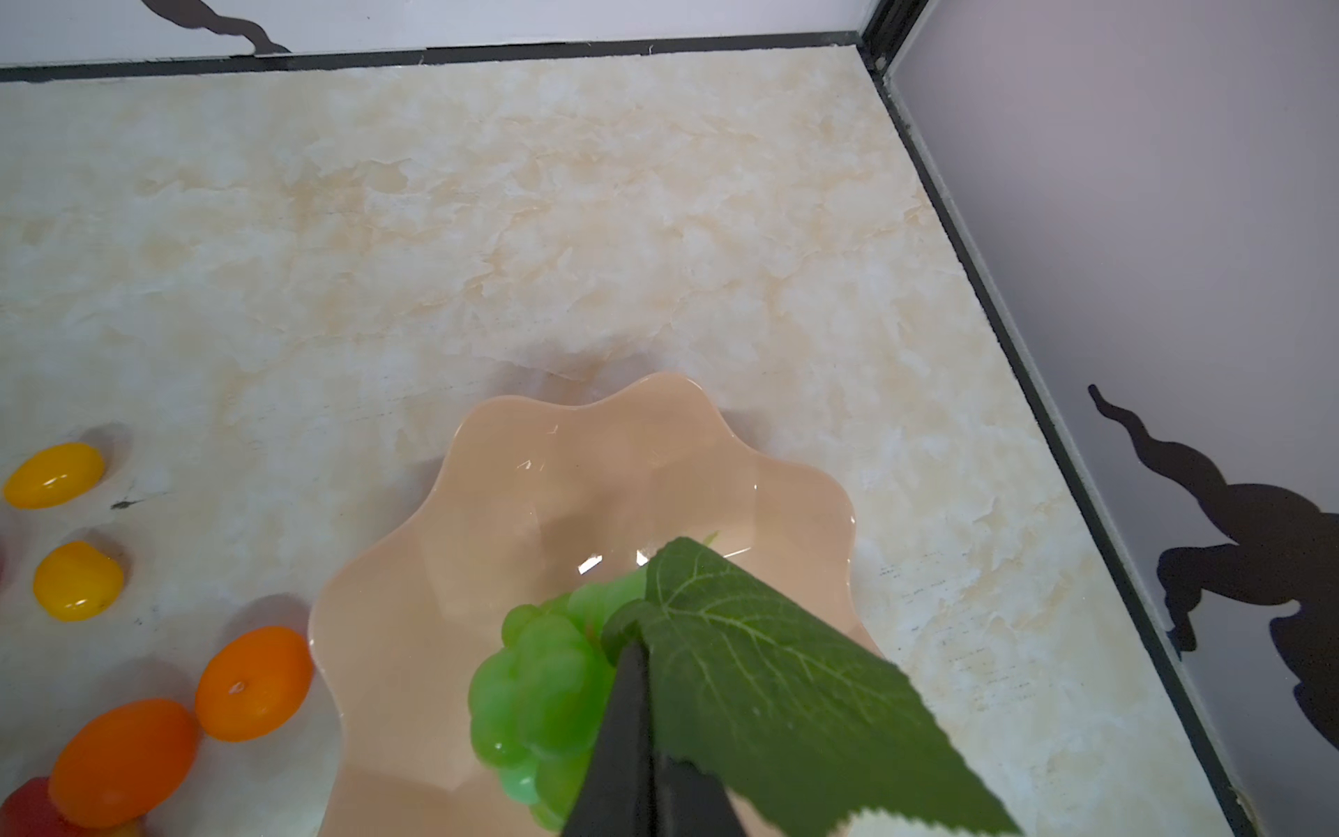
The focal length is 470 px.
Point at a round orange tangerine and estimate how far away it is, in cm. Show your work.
Position in the image: (258, 675)
Opposite edges: (228, 645), (281, 725)
Apparent size = sqrt((281 - 228)**2 + (725 - 645)**2) = 96 px
Actual size ~ 4.3 cm
Depth = focal length * actual size / apparent size = 470 * 4.3 / 96 = 21.1 cm
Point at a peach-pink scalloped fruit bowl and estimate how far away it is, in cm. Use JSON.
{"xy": [565, 486], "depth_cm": 25.4}
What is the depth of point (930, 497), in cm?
31.8
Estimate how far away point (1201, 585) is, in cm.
33.5
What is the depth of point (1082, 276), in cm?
37.3
